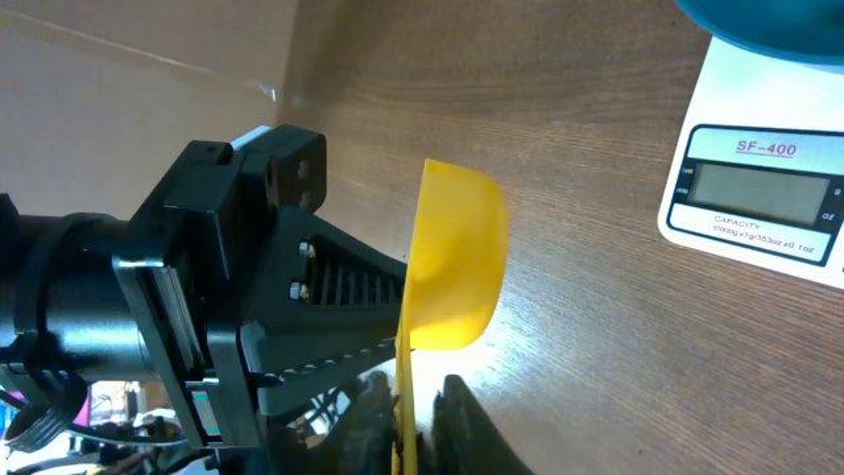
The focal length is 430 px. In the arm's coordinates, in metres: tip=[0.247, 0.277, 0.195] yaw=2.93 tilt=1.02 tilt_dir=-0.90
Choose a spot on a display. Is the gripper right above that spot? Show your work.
Display: at (774, 195)
Spot straight below the gripper: (730, 341)
Offset right in the image: about 0.029 m
Offset up in the image: about 0.069 m
Image right, in the arm's axes = (cos(yaw), sin(yaw)) = (cos(2.93), sin(2.93)) = (-0.978, 0.210)
Image up, in the arm's axes = (-sin(yaw), cos(yaw)) = (-0.210, -0.978)
Move = offset right * image right + offset up * image up = 0.029 * (-0.978, 0.210) + 0.069 * (-0.210, -0.978) = (-0.043, -0.061) m
New position = tip + move = (0.247, 0.277) + (-0.043, -0.061) = (0.204, 0.216) m
Distance to move = sqrt((-0.043)^2 + (-0.061)^2) = 0.075 m
Lined up (within 0.02 m)? 0.075 >= 0.02, so no
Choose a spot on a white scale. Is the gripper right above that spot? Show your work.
White scale: at (752, 209)
Spot straight below the gripper: (730, 341)
Offset right in the image: about 0.020 m
Offset up in the image: about 0.065 m
Image right, in the arm's axes = (cos(yaw), sin(yaw)) = (cos(2.93), sin(2.93)) = (-0.978, 0.210)
Image up, in the arm's axes = (-sin(yaw), cos(yaw)) = (-0.210, -0.978)
Move = offset right * image right + offset up * image up = 0.020 * (-0.978, 0.210) + 0.065 * (-0.210, -0.978) = (-0.033, -0.059) m
New position = tip + move = (0.247, 0.277) + (-0.033, -0.059) = (0.214, 0.218) m
Distance to move = sqrt((-0.033)^2 + (-0.059)^2) = 0.068 m
Lined up (within 0.02 m)? 0.068 >= 0.02, so no
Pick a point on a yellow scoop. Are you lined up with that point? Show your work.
Yellow scoop: at (458, 246)
Spot straight below the gripper: (730, 341)
Offset right in the image: about -0.014 m
Offset up in the image: about 0.036 m
Image right, in the arm's axes = (cos(yaw), sin(yaw)) = (cos(2.93), sin(2.93)) = (-0.978, 0.210)
Image up, in the arm's axes = (-sin(yaw), cos(yaw)) = (-0.210, -0.978)
Move = offset right * image right + offset up * image up = -0.014 * (-0.978, 0.210) + 0.036 * (-0.210, -0.978) = (0.006, -0.038) m
New position = tip + move = (0.247, 0.277) + (0.006, -0.038) = (0.253, 0.239) m
Distance to move = sqrt(0.006^2 + (-0.038)^2) = 0.038 m
Lined up (within 0.02 m)? 0.038 >= 0.02, so no
